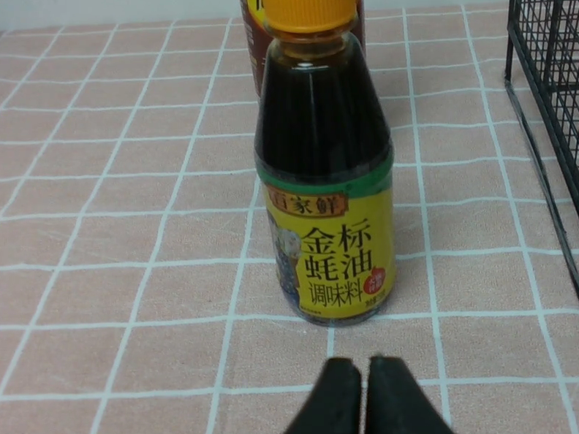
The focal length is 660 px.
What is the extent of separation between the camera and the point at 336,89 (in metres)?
0.232

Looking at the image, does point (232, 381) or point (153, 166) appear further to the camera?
point (153, 166)

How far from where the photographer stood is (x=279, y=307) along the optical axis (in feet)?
1.051

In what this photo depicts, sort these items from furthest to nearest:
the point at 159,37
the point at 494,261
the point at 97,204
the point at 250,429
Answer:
the point at 159,37
the point at 97,204
the point at 494,261
the point at 250,429

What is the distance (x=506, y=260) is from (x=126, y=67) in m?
0.340

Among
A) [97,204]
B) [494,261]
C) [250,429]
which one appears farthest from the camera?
[97,204]

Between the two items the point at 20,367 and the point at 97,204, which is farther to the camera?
the point at 97,204

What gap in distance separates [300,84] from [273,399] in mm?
133

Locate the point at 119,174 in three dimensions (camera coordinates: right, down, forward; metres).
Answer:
(-0.104, -0.026, 0.420)

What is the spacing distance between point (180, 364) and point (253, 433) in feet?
0.167

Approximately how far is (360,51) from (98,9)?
0.408m

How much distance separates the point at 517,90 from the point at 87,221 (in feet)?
0.966

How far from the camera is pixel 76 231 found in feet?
1.244

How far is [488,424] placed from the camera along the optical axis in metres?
0.258

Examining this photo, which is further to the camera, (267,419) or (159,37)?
(159,37)

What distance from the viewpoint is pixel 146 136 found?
452mm

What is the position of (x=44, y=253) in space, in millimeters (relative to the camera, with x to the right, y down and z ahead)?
(-130, 20, 367)

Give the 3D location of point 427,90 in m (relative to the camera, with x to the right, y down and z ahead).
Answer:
(0.098, -0.090, 0.466)

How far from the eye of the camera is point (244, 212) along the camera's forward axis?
0.379 metres

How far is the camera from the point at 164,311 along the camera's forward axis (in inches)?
12.79

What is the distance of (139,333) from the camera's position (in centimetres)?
31.5

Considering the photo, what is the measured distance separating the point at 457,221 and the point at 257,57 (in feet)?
0.456

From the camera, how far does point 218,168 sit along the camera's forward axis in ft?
1.367
